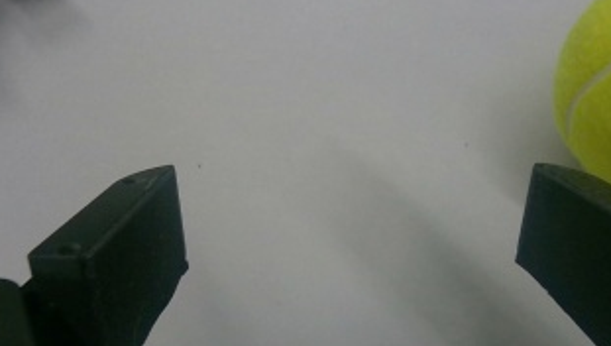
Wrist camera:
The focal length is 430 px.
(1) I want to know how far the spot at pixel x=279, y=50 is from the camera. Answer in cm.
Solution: About 21.1 centimetres.
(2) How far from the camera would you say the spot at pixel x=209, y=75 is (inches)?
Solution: About 8.6 inches.
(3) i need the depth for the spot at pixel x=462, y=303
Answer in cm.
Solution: About 13.1 centimetres.
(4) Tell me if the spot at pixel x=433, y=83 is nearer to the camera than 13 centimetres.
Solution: No.
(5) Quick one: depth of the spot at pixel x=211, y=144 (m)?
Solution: About 0.197 metres.
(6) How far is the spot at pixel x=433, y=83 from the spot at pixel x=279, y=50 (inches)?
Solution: About 3.1 inches.
